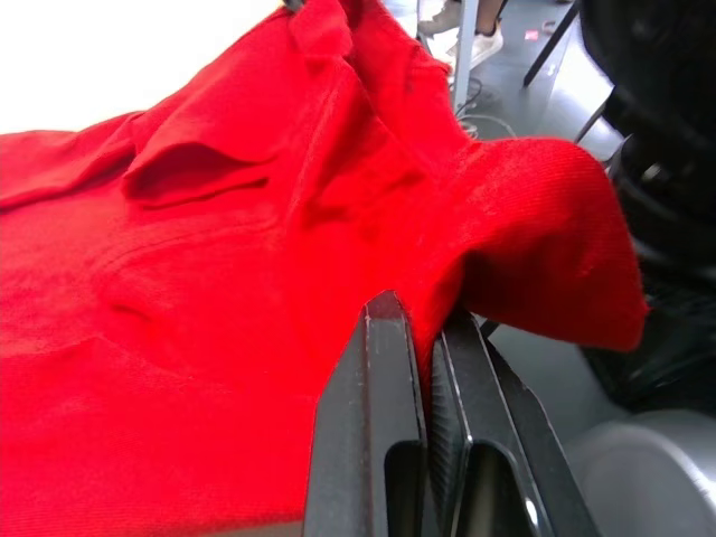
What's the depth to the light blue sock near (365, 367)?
Can't see any light blue sock
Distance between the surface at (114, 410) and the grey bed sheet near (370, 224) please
Not in this picture
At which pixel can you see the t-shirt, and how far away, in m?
(224, 281), 0.144m
